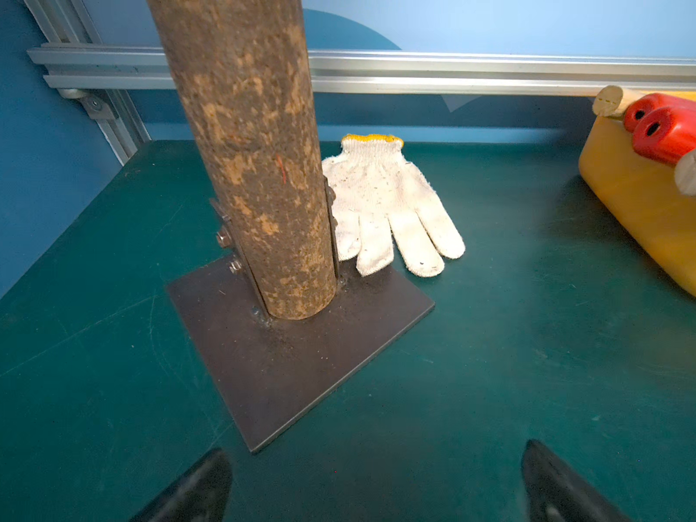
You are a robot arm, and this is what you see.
Estimate the distance from the fingertips to the white work glove. Answer in inches.
about 8.8 inches
Estimate the distance from the fingertips to the rusty-brown tree trunk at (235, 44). Answer in inches.
about 5.0 inches
Estimate the distance from the fingertips to the dark base plate at (278, 363). Answer in inches.
about 3.8 inches
